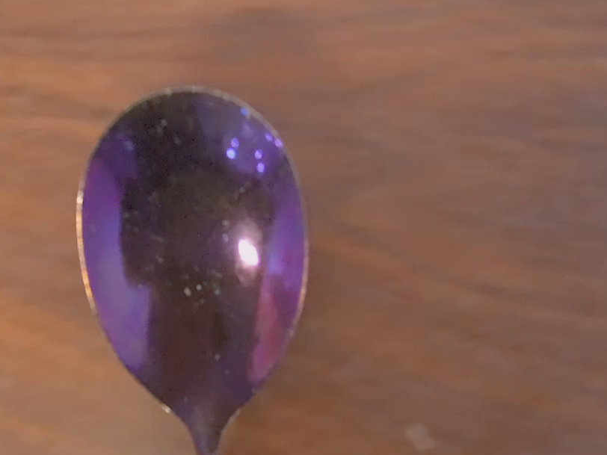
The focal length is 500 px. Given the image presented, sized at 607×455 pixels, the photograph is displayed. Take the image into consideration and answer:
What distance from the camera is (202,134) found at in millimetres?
80

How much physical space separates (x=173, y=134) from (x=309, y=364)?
5.3cm

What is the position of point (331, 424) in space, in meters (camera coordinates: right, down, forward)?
(0.005, 0.038, 0.105)

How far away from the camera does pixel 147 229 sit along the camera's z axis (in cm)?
7.9

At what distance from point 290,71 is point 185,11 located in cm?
2.6

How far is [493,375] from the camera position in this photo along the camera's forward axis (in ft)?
0.349

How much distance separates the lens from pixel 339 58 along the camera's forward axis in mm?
109

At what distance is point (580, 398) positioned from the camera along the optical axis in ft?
0.349

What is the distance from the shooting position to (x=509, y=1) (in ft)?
0.361

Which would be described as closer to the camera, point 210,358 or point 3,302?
point 210,358

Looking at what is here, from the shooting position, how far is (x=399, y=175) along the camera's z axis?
0.355 ft

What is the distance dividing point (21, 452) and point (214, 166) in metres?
0.081

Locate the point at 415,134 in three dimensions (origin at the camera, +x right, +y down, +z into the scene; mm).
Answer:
(20, -17, 109)

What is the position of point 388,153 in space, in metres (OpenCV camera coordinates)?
(0.015, -0.013, 0.108)

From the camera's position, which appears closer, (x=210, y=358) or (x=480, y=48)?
(x=210, y=358)

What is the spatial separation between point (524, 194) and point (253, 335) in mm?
59

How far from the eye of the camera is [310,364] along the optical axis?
0.106 meters

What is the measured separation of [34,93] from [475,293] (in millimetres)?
103

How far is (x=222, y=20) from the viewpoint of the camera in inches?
4.31

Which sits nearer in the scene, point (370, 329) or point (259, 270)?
point (259, 270)
